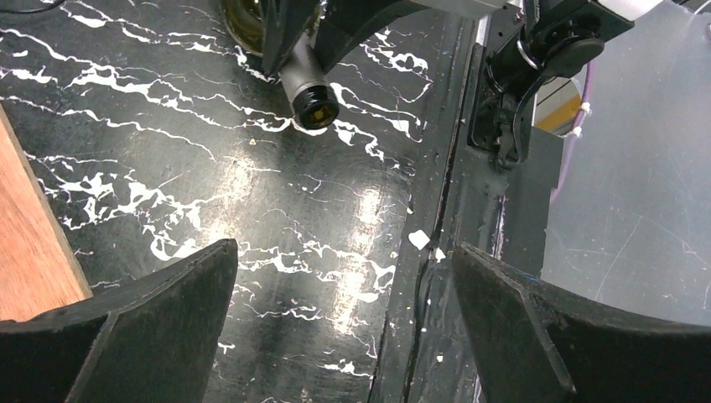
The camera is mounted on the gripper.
[request] Relative to my fingertips, how far to the side is the wooden board at pixel column 43, row 281?
[reply] 23.1 cm to the left
[request] Estimate how much forward motion is left before the fingertips come level with the wooden board at pixel column 43, row 281.
[reply] 4.8 cm
